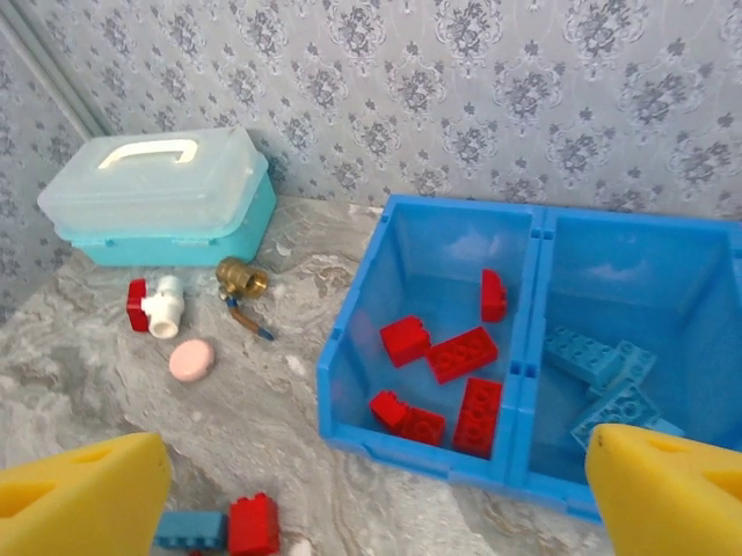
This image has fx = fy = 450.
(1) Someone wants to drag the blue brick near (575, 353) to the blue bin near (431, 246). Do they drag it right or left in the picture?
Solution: left
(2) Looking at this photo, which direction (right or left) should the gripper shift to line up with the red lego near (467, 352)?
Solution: right
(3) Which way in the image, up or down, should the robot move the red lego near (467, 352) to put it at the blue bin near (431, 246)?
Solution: up
